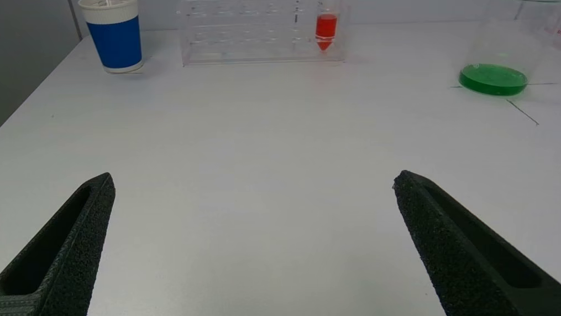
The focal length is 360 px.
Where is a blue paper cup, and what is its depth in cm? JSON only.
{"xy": [105, 20], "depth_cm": 46.5}
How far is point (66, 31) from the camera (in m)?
0.71
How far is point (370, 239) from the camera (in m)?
0.27
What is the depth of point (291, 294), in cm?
23.7
